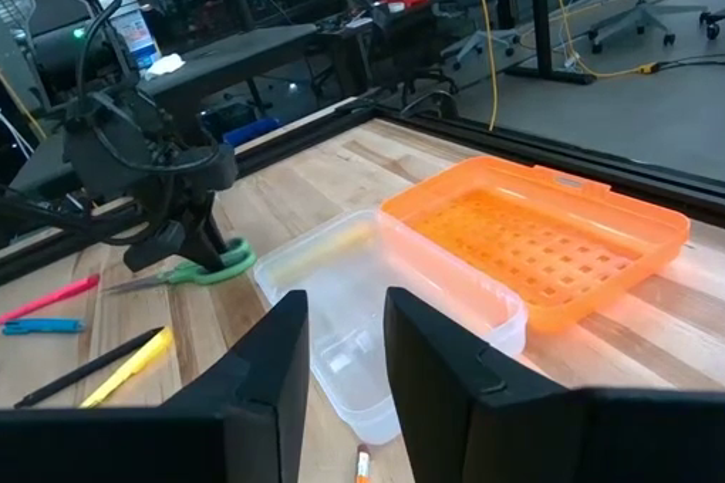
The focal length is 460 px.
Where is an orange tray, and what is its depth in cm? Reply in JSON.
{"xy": [565, 239], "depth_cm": 36.9}
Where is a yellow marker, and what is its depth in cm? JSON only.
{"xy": [154, 348], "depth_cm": 41.9}
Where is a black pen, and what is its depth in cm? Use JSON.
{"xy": [37, 397], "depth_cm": 41.8}
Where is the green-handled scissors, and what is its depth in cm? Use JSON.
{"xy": [239, 257], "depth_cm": 51.1}
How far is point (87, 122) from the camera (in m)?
0.348
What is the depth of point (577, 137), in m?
2.374
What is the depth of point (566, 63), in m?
3.235
